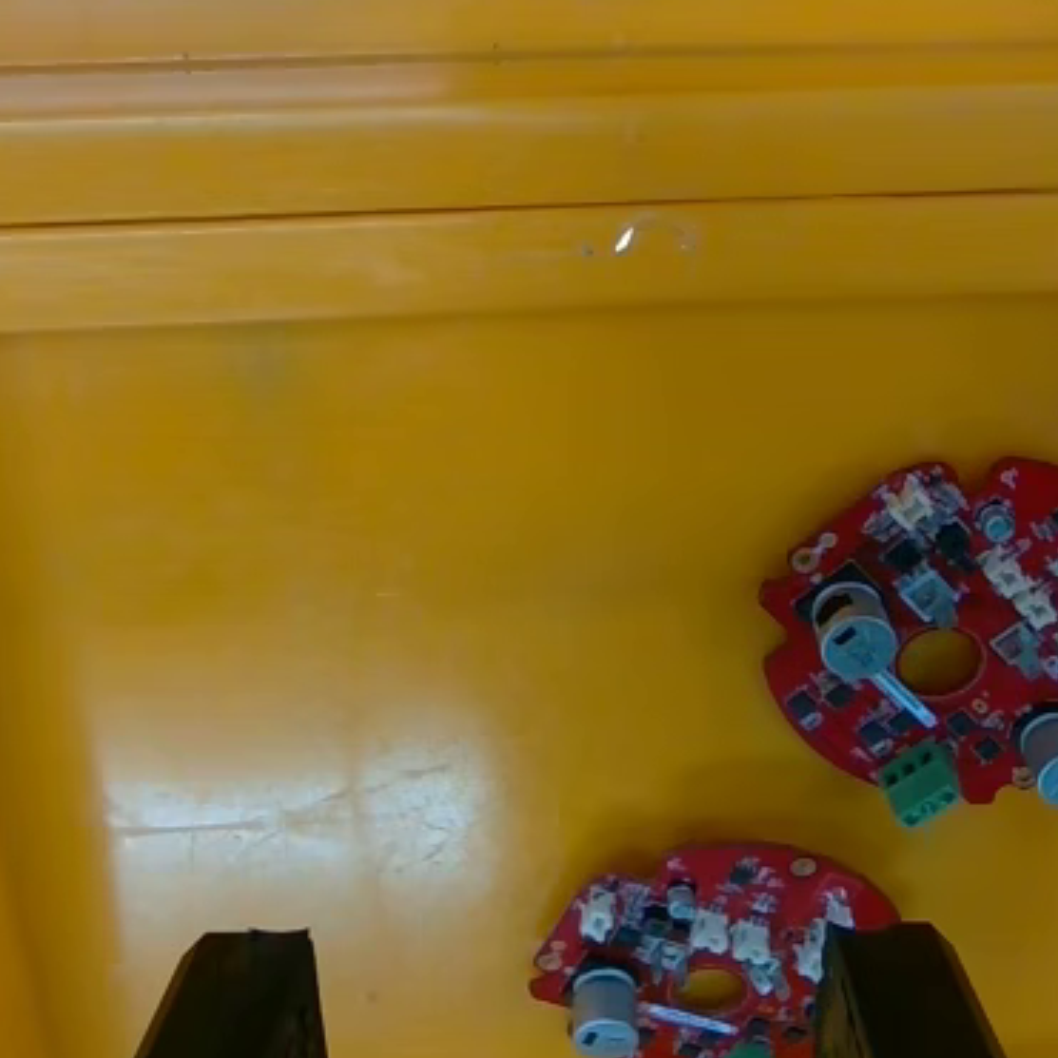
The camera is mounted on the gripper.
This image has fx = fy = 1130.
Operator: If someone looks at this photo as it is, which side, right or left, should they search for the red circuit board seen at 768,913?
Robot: right
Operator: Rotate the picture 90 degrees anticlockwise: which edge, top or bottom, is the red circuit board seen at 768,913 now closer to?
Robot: top
